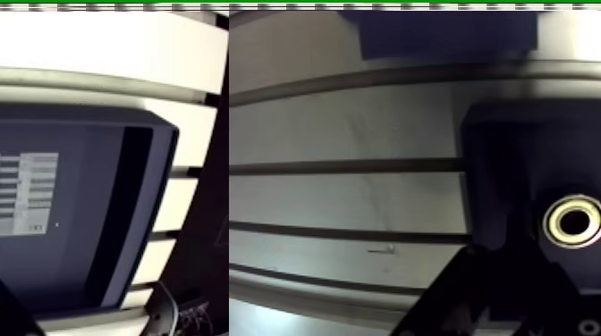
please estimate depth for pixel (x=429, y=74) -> 6.6 inches.
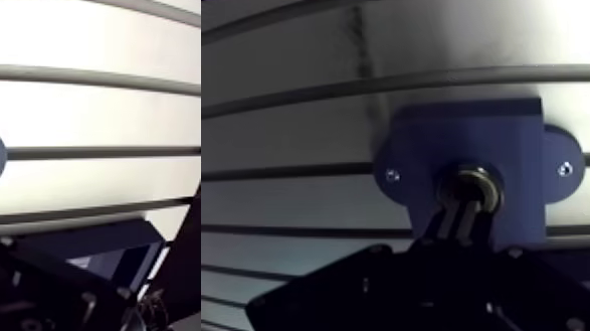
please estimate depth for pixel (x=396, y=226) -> 10.4 inches.
